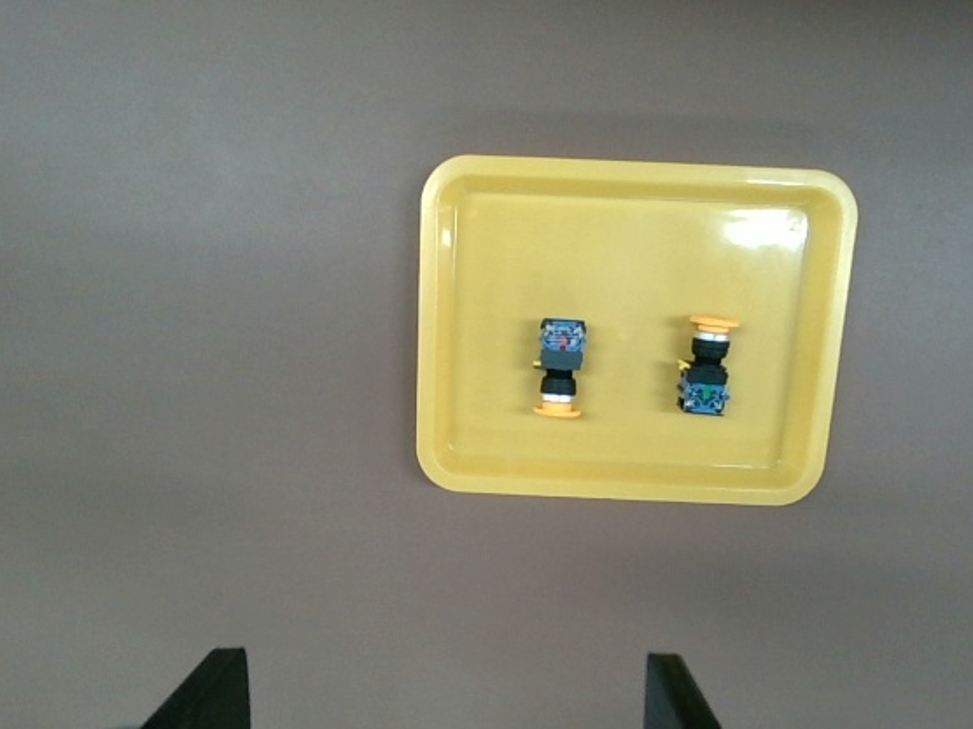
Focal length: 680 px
How much further along its pointing direction must the tool tip go to reach the level of the yellow tray near [634, 173]? Use a full sentence. Only counting the approach direction, the yellow tray near [634, 173] is forward of the fingertip plane by 38.0 cm.
How far across, left or right, is the yellow tray near [634, 173] from the jaws? Use a full sentence. For the fingers to line up with the yellow tray near [634, 173], the hand should shift 11.9 cm to the right.
Vertical offset of the yellow tray near [634, 173] w.r.t. gripper axis, end-effector frame. Use a full sentence. In the eye-in-hand camera, the up/down gap between the gripper's aim and the yellow tray near [634, 173] is 20.8 cm up.
